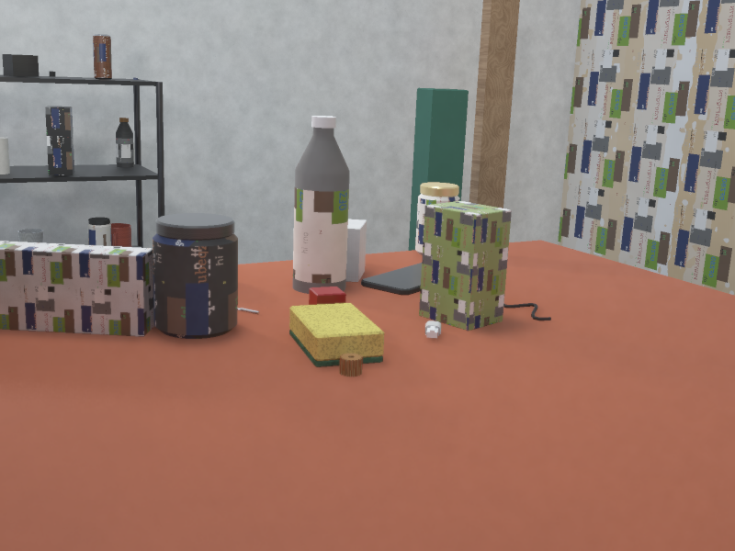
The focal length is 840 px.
> Give an estimate of the distance between the box at (464,264) and the spot at pixel (446,199).
About 36.8 cm.
> Give an estimate of the distance between the sponge at (335,333) and the gear at (351,365).
About 4.0 cm.
> Give an estimate of the distance between the bottle at (321,211) and the spot at pixel (726,497).
About 59.5 cm.
> Give an estimate of the distance between the spot at pixel (10,328) and the spot at pixel (134,303).
About 13.5 cm.
> Give an estimate of the distance between the spot at pixel (40,546) and the spot at pixel (207,426).
About 18.8 cm.
> Please report the distance between the lens and the sponge at (335,333).
About 80.7 cm.
> camera to the bottle at (321,211) distance pls
About 104.0 cm.
> When you look at this photo, can you tell me which of the two, the box at (464,264) or the gear at (351,365), is positioned farther away from the camera that took it?
The box.
